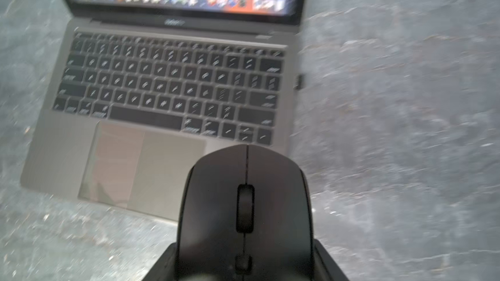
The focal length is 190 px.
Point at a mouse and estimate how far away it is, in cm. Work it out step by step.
Location: (244, 277)
Edge pixels: (177, 235), (312, 235)
Span in pixels = 312 − 177 = 135 px
Actual span ≈ 5.5 cm
Distance = focal length × actual span ÷ span in pixels = 190 × 5.5 ÷ 135 = 7.7 cm
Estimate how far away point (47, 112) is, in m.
0.251
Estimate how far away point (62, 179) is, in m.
0.236
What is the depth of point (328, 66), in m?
0.218
